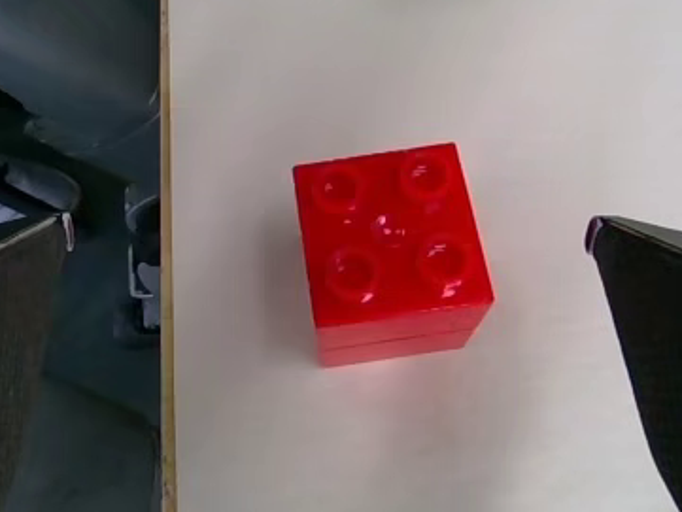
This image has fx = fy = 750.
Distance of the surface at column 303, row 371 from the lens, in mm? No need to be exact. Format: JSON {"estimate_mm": 161}
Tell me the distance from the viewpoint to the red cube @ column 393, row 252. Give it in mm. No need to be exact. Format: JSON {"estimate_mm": 130}
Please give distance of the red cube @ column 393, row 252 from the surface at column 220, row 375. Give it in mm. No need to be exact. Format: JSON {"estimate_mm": 53}
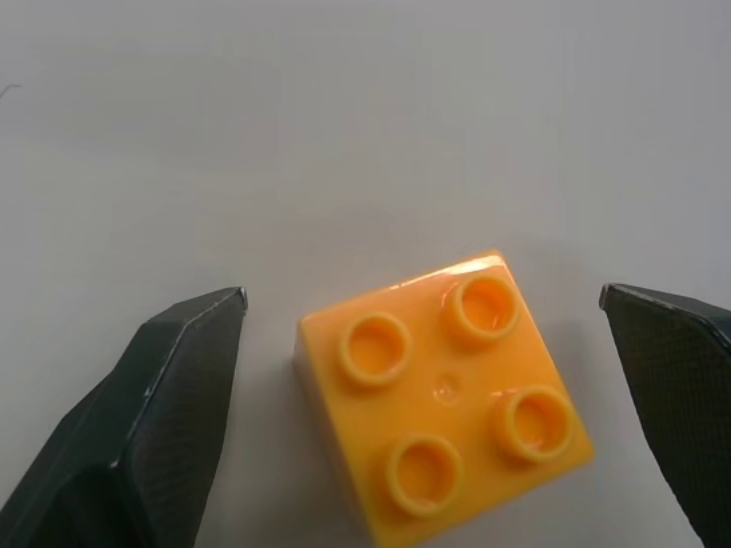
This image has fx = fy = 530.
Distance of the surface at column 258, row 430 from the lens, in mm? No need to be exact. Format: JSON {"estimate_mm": 95}
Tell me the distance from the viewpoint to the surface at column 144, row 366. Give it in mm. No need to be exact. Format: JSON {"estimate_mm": 66}
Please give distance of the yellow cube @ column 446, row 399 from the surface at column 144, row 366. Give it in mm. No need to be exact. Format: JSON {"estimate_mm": 43}
